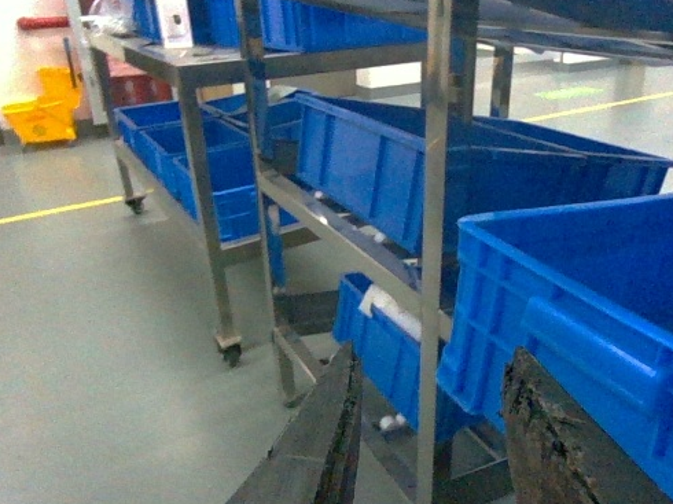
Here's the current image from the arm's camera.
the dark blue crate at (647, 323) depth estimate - 32.1 centimeters
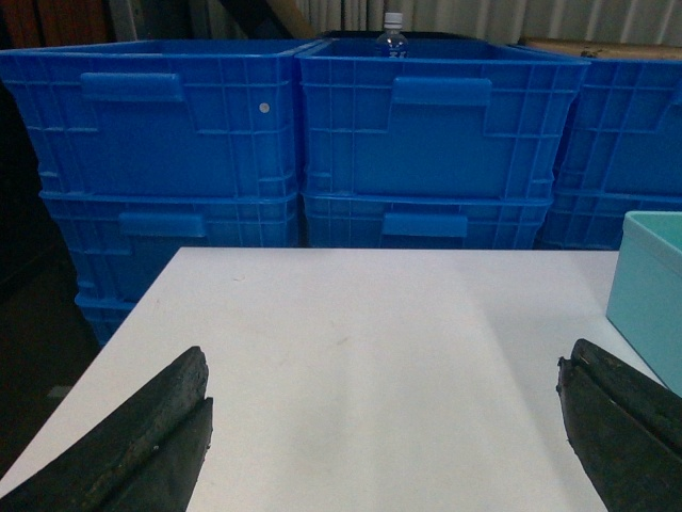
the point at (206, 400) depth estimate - 10.1 centimeters
